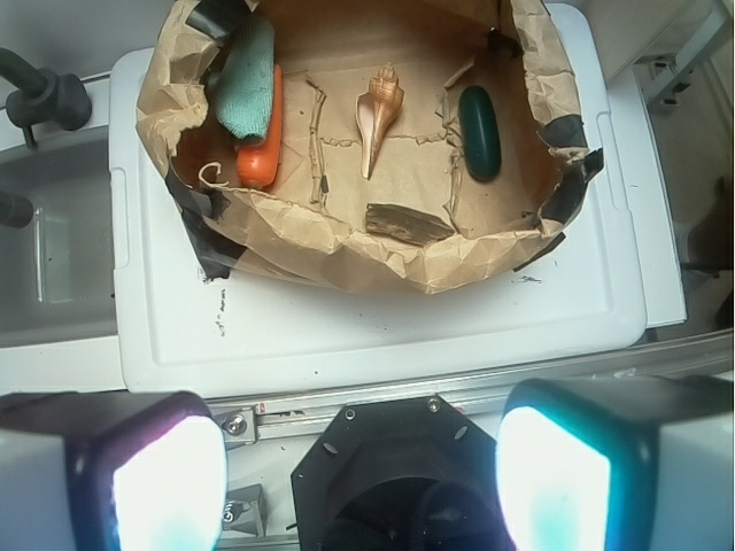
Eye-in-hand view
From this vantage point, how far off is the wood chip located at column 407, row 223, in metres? 0.287 metres
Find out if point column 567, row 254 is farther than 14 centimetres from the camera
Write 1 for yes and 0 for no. 1
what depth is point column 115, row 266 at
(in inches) 11.7 inches
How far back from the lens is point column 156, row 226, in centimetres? 30.0 centimetres
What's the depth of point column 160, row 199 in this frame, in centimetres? 30.2 centimetres
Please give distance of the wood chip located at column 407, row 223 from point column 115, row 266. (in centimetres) 23.5 centimetres
